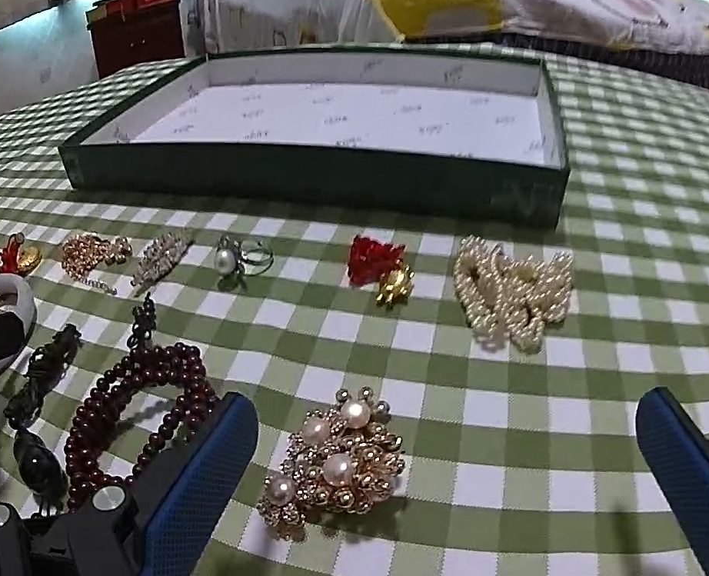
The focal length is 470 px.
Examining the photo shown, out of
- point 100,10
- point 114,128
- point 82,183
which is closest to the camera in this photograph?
point 82,183

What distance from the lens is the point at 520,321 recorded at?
0.173 m

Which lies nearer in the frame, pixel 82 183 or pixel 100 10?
pixel 82 183

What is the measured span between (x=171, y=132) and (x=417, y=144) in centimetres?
20.6

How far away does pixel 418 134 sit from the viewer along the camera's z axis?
0.307m

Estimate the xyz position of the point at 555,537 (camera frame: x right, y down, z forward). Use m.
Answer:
(0.054, 0.072, 0.112)

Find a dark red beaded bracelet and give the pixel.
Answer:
(140, 421)

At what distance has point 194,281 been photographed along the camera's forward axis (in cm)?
21.2

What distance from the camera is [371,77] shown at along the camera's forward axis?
392 mm

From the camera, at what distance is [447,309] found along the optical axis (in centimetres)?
18.6

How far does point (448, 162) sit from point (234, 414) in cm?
15.3

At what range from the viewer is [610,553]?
104 mm

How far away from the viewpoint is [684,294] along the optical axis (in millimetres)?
177

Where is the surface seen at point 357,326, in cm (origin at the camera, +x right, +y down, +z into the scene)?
(0.1, 1.5, 18.4)

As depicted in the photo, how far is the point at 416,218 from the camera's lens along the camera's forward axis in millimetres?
235

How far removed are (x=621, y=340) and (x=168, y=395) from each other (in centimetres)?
17.5

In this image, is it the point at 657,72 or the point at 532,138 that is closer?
the point at 532,138

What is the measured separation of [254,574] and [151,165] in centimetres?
23.2
